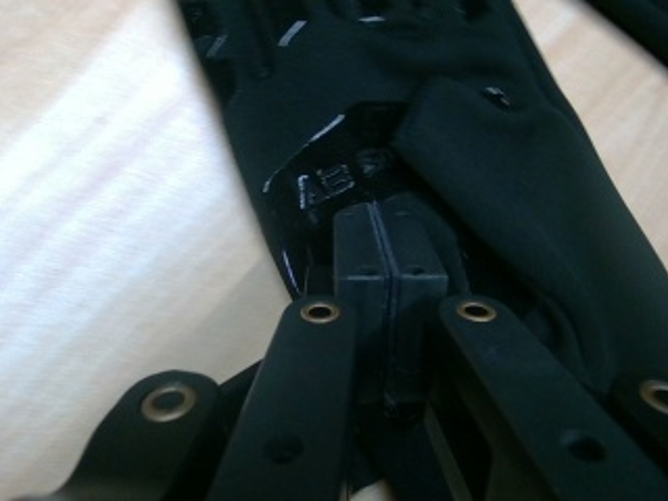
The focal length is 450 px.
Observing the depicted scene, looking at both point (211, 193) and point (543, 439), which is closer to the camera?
point (543, 439)

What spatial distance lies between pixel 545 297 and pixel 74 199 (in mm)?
116

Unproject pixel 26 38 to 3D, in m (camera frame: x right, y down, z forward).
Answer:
(-0.081, -0.056, 0.119)

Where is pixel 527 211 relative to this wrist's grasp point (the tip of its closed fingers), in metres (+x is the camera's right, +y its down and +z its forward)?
(0.038, -0.012, 0.005)

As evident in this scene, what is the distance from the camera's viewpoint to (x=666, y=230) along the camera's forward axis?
5.53 inches

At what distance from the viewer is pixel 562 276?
0.359 feet

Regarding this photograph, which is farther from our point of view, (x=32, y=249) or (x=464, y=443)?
(x=32, y=249)

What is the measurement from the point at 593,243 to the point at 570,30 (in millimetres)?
86

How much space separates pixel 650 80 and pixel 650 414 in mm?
150

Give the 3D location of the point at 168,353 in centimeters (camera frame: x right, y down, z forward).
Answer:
(-3.8, 2.4, 10.5)

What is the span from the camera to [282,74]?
11.3cm

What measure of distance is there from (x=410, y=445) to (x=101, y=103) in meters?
0.112

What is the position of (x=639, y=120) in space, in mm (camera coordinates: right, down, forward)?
(104, -44, 152)

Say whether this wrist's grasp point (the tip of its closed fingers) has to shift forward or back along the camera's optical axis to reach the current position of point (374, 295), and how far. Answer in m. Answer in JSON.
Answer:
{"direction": "back", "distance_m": 0.029}

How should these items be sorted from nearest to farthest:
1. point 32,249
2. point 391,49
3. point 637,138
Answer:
point 32,249, point 391,49, point 637,138

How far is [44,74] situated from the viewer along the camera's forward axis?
4.62 inches

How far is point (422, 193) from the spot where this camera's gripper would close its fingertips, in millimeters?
20

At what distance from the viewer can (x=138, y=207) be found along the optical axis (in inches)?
4.43

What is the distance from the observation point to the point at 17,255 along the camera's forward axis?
104 mm

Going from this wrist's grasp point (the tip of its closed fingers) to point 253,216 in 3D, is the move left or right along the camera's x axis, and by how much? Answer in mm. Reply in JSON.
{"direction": "left", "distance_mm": 31}

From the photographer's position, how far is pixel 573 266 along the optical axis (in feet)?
0.377

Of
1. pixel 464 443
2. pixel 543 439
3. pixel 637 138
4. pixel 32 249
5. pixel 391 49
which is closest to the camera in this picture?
pixel 543 439

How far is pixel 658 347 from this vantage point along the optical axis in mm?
114

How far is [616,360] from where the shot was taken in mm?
111

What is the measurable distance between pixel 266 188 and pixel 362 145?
26 mm

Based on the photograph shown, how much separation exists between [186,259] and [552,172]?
0.100 metres

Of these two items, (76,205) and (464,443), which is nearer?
(464,443)
